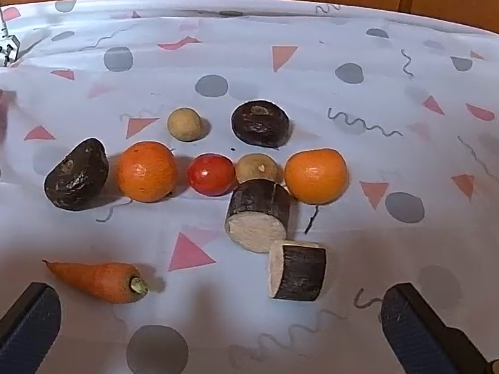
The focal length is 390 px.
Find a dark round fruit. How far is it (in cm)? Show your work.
Pixel: (258, 122)
Edge pixels: (232, 118), (289, 127)
Span in pixels = √((289 - 232)² + (127 - 118)²) = 58 px
Real span ≈ 4.4 cm
Distance from the camera = focal length × real span / span in pixels = 390 × 4.4 / 58 = 29.6 cm
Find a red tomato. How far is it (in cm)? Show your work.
Pixel: (212, 173)
Edge pixels: (187, 177), (234, 172)
Span in pixels = √((234 - 187)² + (177 - 172)²) = 47 px
Real span ≈ 3.0 cm
Distance from the camera = focal length × real span / span in pixels = 390 × 3.0 / 47 = 24.9 cm
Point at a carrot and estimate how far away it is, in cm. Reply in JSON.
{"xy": [117, 282], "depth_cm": 18.2}
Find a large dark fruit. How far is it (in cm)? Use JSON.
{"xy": [77, 176], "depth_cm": 22.7}
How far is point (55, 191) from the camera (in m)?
0.228
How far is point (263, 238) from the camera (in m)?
0.214
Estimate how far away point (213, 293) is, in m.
0.200
